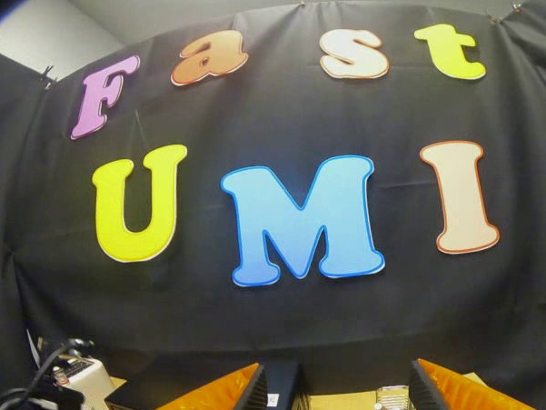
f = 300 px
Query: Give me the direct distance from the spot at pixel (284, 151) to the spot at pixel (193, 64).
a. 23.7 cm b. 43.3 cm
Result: b
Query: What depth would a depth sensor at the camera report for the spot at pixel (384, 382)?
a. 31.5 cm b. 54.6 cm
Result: b
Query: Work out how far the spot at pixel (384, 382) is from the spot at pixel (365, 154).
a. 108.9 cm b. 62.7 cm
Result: b
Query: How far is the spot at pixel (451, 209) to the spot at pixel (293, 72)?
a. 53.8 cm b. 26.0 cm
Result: a
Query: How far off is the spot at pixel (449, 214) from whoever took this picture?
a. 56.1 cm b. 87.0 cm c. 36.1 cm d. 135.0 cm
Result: a
